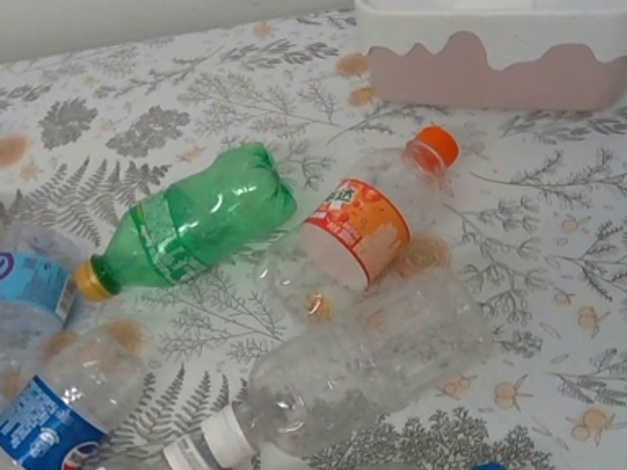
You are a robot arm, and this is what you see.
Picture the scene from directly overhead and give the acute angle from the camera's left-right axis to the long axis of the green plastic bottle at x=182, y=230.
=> around 26°
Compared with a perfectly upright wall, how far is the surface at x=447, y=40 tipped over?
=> around 3°
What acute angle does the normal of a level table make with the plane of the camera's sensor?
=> around 53°
